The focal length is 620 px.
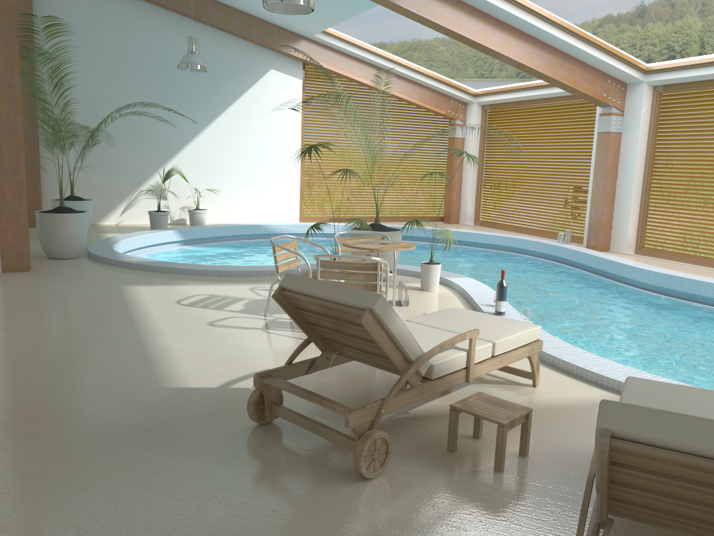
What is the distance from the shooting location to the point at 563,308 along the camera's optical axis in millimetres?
7853

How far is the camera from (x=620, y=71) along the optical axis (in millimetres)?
10656

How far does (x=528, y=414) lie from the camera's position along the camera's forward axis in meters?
3.17

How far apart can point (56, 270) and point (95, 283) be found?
1014mm

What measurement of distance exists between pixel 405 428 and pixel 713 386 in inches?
125

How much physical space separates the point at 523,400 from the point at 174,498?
89.8 inches

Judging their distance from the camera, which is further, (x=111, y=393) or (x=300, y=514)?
(x=111, y=393)

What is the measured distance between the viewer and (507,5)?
30.8 ft

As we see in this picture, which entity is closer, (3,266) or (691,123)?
(3,266)

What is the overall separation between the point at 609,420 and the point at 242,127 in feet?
42.4

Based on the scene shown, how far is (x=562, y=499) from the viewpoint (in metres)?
2.81

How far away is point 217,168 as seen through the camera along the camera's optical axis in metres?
13.6

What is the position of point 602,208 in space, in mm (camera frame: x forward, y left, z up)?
(11422, -4527, 1101)

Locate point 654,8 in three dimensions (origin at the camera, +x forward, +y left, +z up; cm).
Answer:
(1737, -835, 730)

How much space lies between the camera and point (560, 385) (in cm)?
429

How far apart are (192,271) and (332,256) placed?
11.1ft

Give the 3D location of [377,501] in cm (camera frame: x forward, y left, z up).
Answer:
(273, -9, -103)

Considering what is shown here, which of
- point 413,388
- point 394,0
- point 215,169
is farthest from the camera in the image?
point 215,169

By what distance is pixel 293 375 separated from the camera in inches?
138

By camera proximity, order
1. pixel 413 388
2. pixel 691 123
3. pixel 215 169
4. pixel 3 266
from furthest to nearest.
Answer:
1. pixel 215 169
2. pixel 691 123
3. pixel 3 266
4. pixel 413 388

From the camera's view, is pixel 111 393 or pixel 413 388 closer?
pixel 413 388

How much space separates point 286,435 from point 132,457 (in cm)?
78

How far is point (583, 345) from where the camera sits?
6.24 m
